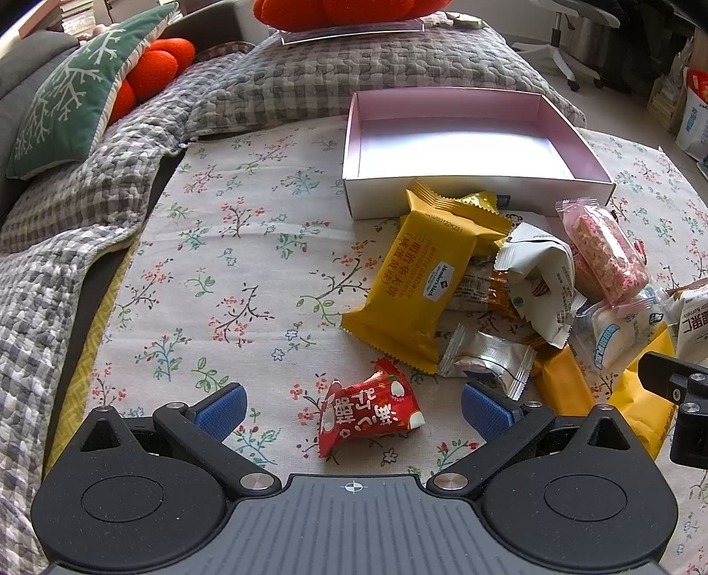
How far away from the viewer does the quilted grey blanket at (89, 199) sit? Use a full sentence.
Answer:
From the lens, the quilted grey blanket at (89, 199) is about 32.0cm away.
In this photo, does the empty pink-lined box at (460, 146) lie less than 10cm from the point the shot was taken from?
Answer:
No.
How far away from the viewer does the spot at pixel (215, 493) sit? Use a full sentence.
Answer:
Looking through the camera, the spot at pixel (215, 493) is about 5.4cm away.
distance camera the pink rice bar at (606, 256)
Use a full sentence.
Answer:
The distance from the camera to the pink rice bar at (606, 256) is 18.3cm.
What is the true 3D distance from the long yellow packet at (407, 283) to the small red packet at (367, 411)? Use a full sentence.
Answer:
The long yellow packet at (407, 283) and the small red packet at (367, 411) sit about 7.9cm from each other.
